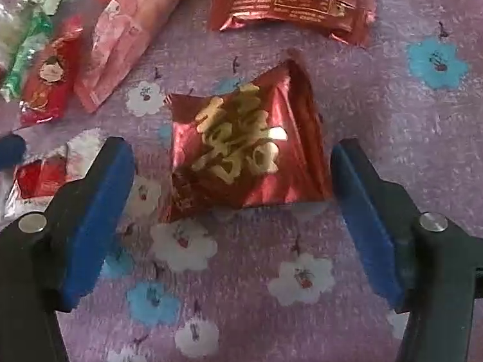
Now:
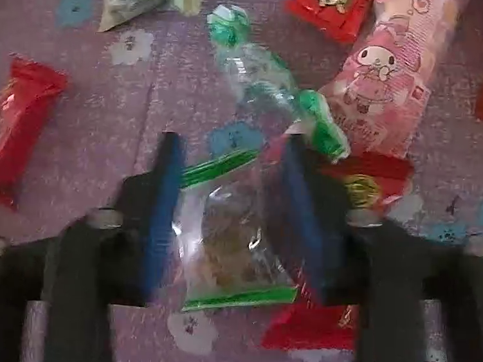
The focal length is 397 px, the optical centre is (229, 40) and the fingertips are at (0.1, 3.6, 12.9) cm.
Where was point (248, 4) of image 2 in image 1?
[80, 2]
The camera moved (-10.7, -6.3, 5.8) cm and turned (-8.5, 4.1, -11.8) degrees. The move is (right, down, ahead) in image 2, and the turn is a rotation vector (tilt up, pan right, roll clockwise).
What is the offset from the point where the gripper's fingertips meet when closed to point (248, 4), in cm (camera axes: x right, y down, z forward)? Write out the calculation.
Match in image 1: (80, 2)
Lens distortion: small
Corrected for the turn = (80, 2) rotated by (8.5, -4.1, 11.8) degrees = (59, -95)
Shift in x = 59 - 248 = -189 px
Pixels from centre = 59 - 229 = -170 px
Depth = (focal length * move right - pixels from centre * move ahead) / shift = (397 * (-10.7) - (-170) * 5.8) / (-189) = (-4247.9 - (-986)) / (-189) = -3261.9 / (-189) = 17.3 cm
Right of the camera = (x - centre x) * depth / focal length = (248 - 229) * 17.3 / 397 = 0.8 cm
Down from the camera = (y - centre y) * depth / focal length = (4 - 40) * 17.3 / 397 = -1.6 cm
Offset = (right, down, depth) - fingertips = (0.8, -1.6, 17.3) - (0.1, 3.6, 12.9) = (0.7, -5.2, 4.4) cm
Between the fingers? no
